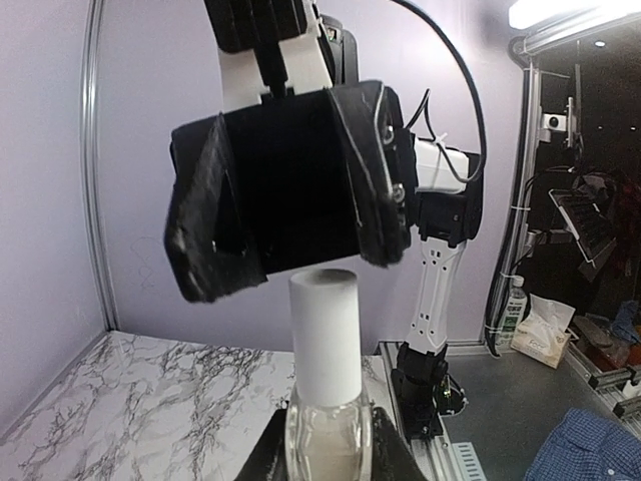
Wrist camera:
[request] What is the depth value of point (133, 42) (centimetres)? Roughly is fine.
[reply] 59 cm
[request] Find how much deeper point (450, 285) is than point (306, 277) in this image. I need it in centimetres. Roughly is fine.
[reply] 42 cm
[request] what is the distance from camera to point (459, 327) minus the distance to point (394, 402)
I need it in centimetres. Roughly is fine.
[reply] 19 cm
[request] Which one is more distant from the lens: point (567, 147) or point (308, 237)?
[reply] point (567, 147)
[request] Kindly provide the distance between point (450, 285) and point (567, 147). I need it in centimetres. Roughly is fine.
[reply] 45 cm
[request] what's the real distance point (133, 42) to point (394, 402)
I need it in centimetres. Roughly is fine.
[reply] 96 cm
